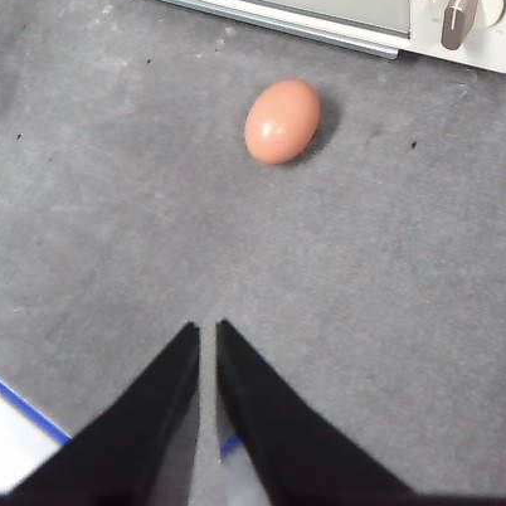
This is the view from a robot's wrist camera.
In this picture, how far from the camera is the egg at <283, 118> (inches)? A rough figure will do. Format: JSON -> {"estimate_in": 14}
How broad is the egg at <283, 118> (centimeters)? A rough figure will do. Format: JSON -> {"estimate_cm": 4}
